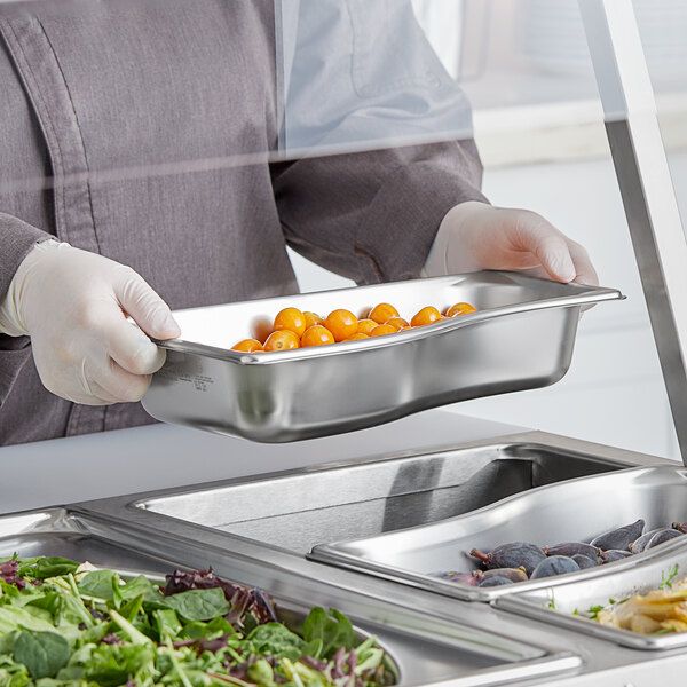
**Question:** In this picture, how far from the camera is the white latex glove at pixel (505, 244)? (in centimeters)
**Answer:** About 149.1 cm.

